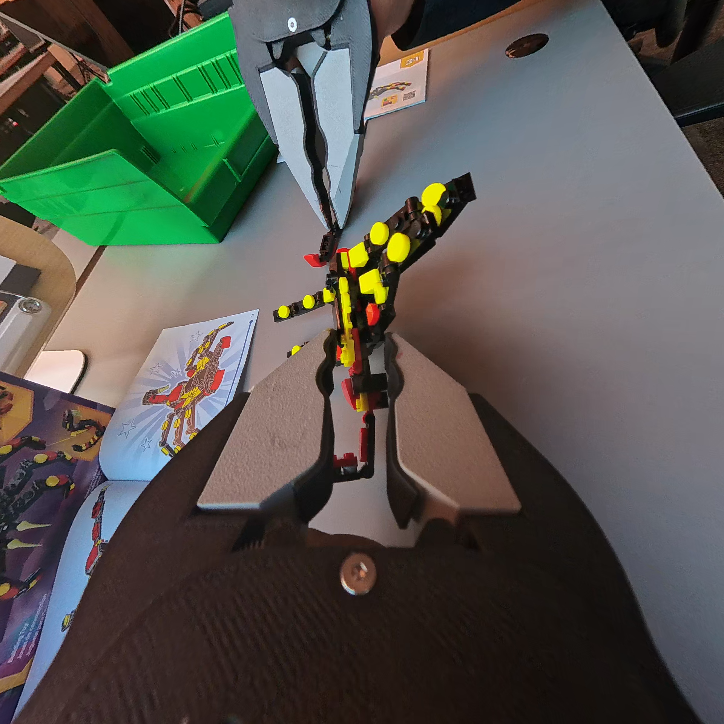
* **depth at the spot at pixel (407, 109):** 30.3 centimeters.
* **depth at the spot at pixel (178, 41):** 33.1 centimeters.
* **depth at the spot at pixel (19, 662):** 16.8 centimeters.
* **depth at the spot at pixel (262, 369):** 21.8 centimeters.
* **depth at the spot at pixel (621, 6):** 72.9 centimeters.
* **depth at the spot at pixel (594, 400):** 14.1 centimeters.
